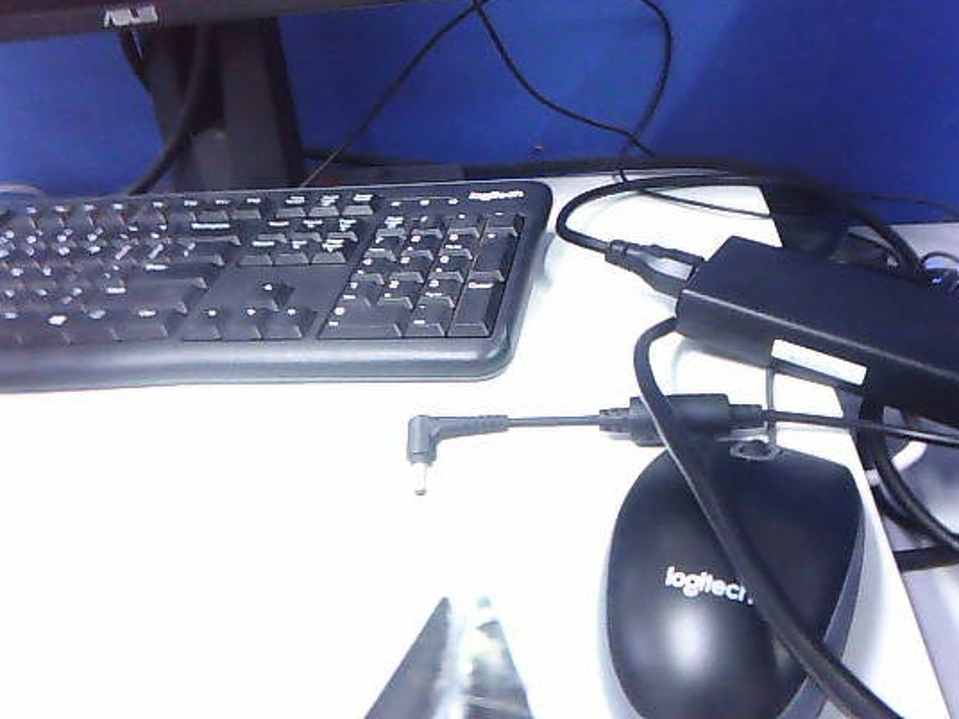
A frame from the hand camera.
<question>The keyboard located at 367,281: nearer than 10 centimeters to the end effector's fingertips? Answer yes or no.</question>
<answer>No</answer>
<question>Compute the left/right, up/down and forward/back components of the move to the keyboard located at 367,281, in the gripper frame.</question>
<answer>Left 7.6 centimeters, down 11.3 centimeters, forward 25.9 centimeters</answer>
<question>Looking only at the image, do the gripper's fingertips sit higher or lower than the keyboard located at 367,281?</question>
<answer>Lower</answer>
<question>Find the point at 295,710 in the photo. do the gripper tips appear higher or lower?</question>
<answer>Higher</answer>
